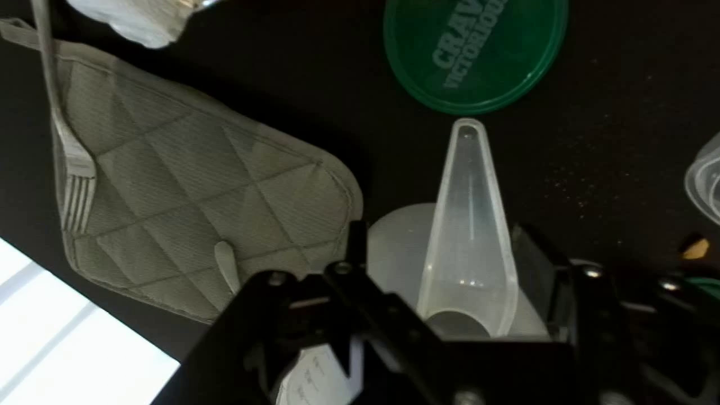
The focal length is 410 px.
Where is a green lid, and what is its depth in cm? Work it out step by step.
Location: (471, 48)
Edges: (388, 57), (554, 57)
Size in pixels = 554 - 388 = 166 px
Physical size ~ 8.3 cm
Distance = focal length * physical size / size in pixels = 410 * 8.3 / 166 = 20.5 cm
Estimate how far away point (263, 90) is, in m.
0.25
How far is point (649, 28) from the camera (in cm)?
19.2
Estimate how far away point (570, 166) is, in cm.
23.8
